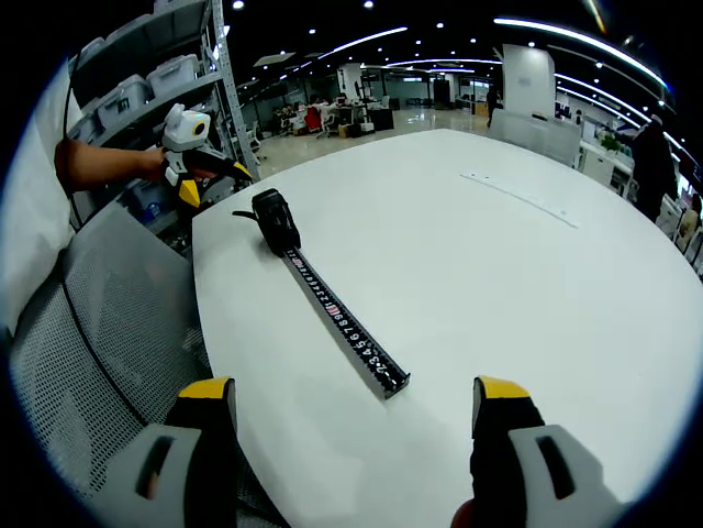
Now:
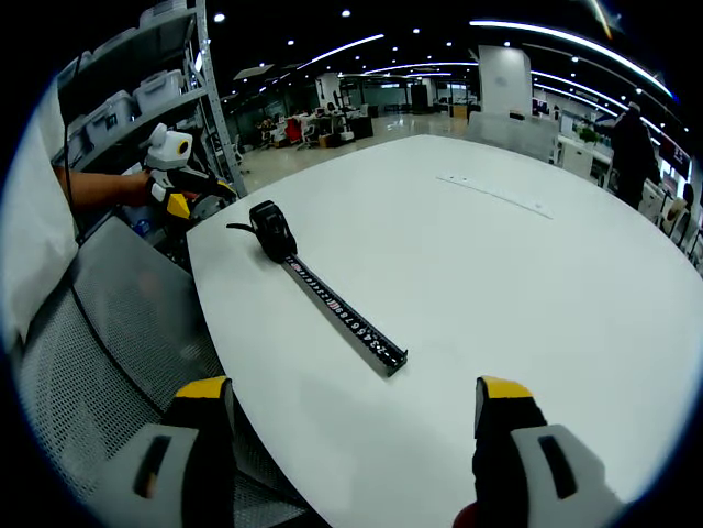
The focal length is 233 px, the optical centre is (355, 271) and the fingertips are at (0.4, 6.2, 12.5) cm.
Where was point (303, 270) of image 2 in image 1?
[305, 266]
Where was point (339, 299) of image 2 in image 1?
[340, 304]
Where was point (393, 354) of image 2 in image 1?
[394, 374]
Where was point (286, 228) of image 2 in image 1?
[289, 219]
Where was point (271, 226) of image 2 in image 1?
[273, 216]
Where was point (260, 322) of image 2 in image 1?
[254, 321]
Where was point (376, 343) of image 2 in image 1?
[376, 360]
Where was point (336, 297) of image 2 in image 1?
[337, 301]
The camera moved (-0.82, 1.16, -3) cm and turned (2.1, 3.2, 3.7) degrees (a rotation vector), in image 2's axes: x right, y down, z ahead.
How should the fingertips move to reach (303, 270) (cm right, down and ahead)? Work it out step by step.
Match in image 1: (305, 266)
Lens distortion: small
With the camera's turn undone = (305, 266) rotated by (-2.1, -3.2, -3.7) degrees = (291, 278)
Disparity in x = 291 − 303 = -12 px
Pixels from centre = 291 − 355 = -64 px
Depth = (focal length × move right − pixels from centre × move ahead) / disparity = (233 × (-0.82) − (-64) × (-3)) / (-12) = (-191.06 − 192) / (-12) = -383.06 / (-12) = 31.9 cm
Right of the camera ≈ -7.3 cm
Down from the camera ≈ -0.3 cm
From the fingertips = (right, down, depth) − fingertips = (-7.3, -0.3, 31.9) − (0.4, 6.2, 12.5) = (-7.7, -6.5, 19.4) cm
Between the fingers? no
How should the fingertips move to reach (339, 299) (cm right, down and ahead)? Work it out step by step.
Match in image 1: (340, 304)
Lens distortion: small
With the camera's turn undone = (340, 304) rotated by (-2.1, -3.2, -3.7) degrees = (329, 314)
Disparity in y = 314 − 299 = 15 px
Pixels from centre = 314 − 271 = 43 px
Depth = (focal length × move down − pixels from centre × move ahead) / disparity = (233 × 1.16 − 43 × (-3)) / 15 = (270.28 − (-129)) / 15 = 399.28 / 15 = 26.6 cm
Right of the camera = (x − centre x) × depth / focal length = (339 − 355) × 26.6 / 233 = -1.8 cm
Down from the camera = (y − centre y) × depth / focal length = (299 − 271) × 26.6 / 233 = 3.2 cm
From the fingertips = (right, down, depth) − fingertips = (-1.8, 3.2, 26.6) − (0.4, 6.2, 12.5) = (-2.2, -3.0, 14.1) cm
Between the fingers? no
